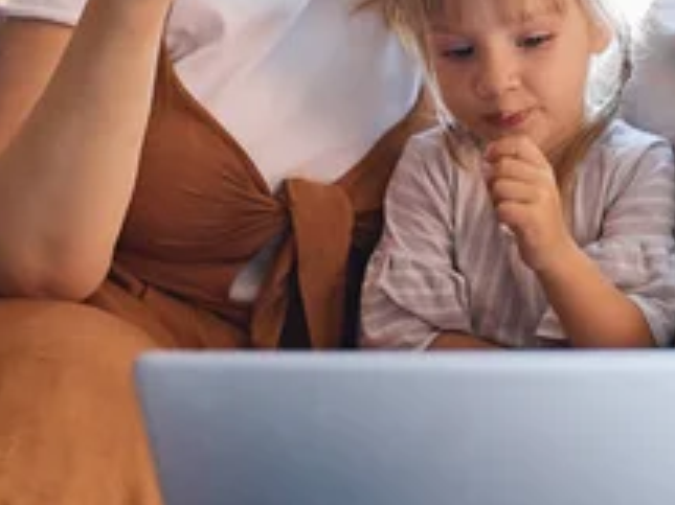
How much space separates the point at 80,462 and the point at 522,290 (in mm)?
429

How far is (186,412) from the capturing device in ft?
2.78

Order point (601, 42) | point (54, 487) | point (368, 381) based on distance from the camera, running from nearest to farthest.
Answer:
point (368, 381) < point (54, 487) < point (601, 42)

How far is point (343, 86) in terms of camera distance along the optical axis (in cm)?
156

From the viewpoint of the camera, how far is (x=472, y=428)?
803 millimetres

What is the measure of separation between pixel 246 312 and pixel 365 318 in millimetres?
123

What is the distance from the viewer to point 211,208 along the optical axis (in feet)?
4.83

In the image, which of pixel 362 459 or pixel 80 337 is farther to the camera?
pixel 80 337

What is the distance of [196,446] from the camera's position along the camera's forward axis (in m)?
0.86

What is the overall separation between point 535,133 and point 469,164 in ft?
0.21

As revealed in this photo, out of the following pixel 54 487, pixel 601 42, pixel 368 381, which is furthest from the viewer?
pixel 601 42

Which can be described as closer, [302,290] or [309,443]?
[309,443]

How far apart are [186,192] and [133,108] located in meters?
0.18

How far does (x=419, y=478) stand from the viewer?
825 millimetres

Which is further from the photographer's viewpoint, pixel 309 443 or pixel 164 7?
pixel 164 7

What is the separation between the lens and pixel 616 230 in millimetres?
1362

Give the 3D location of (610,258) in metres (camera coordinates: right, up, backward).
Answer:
(0.22, -0.01, -1.34)

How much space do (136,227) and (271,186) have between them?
121 mm

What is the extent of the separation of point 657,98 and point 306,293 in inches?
13.6

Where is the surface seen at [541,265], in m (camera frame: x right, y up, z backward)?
(0.15, -0.01, -1.28)

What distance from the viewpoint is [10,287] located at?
1.37 metres

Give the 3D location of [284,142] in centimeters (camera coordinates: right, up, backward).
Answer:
(-5, 10, -152)

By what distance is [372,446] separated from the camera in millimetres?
825
